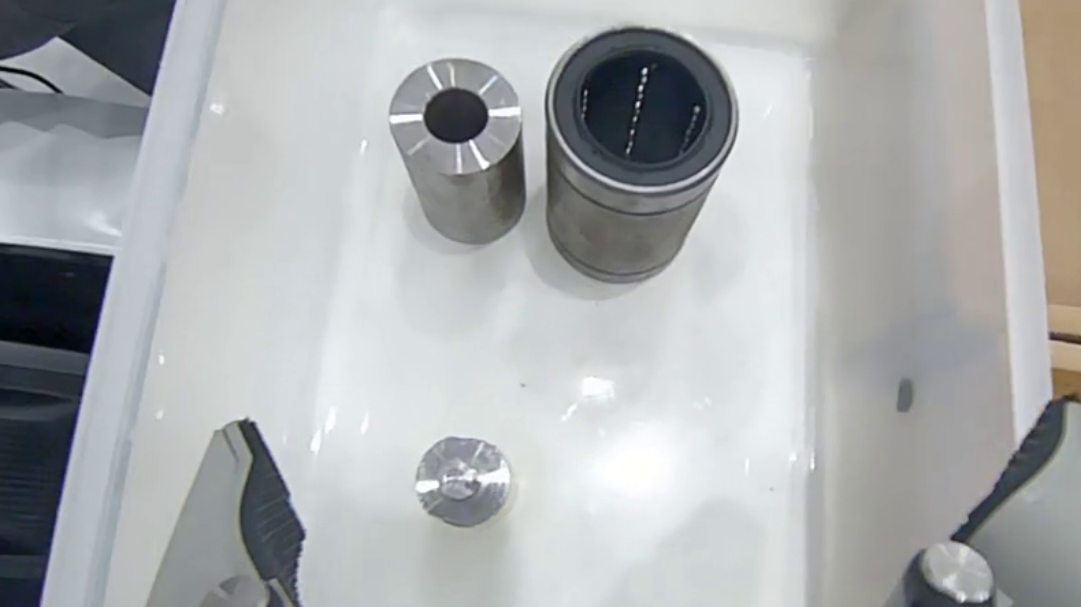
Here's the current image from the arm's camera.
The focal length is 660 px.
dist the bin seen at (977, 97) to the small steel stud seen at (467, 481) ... 164 mm
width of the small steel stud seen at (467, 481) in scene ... 25 mm
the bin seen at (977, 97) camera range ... 160 mm
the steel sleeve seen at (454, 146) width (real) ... 36 mm
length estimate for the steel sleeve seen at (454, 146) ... 57 mm
